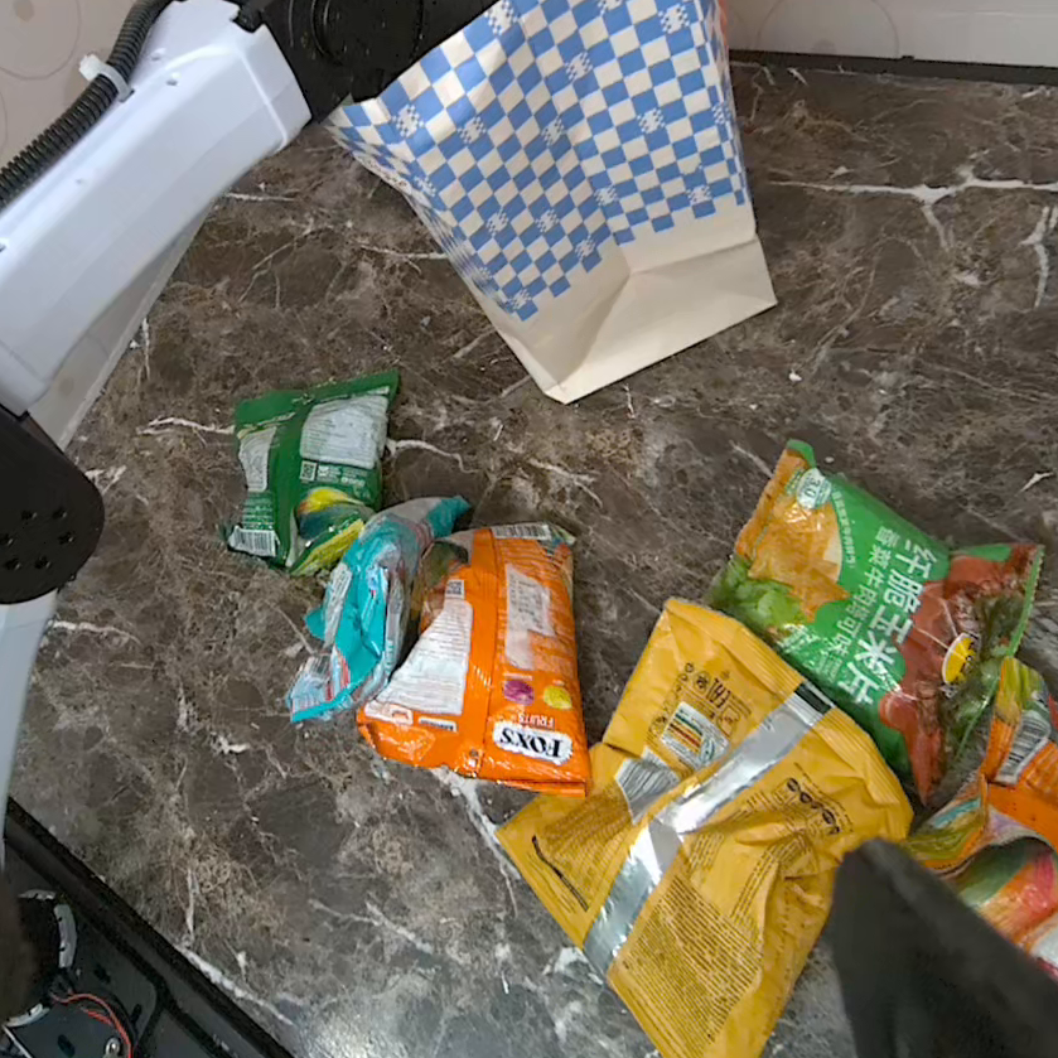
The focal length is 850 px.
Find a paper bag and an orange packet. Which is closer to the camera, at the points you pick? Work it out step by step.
Paper bag: at (552, 138), depth ~ 41.2 cm
Orange packet: at (477, 705), depth ~ 46.8 cm
Comparison: 41.2 < 46.8
Closer: paper bag
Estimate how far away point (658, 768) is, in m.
0.43
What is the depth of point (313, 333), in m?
0.71
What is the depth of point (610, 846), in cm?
41.3
